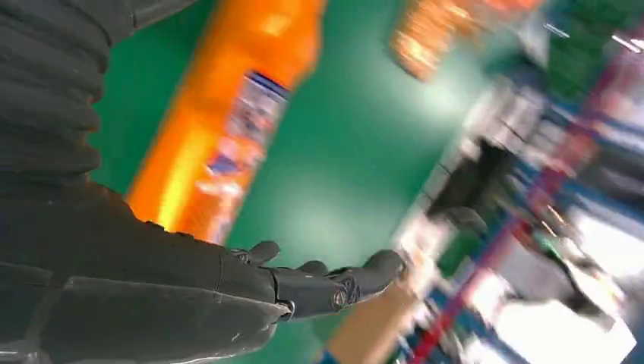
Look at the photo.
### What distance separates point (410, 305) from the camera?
883 millimetres

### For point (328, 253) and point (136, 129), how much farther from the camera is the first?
341 millimetres

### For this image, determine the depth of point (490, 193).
914 millimetres

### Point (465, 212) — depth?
937 millimetres

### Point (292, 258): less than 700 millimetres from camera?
Yep

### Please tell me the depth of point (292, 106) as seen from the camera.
352 millimetres

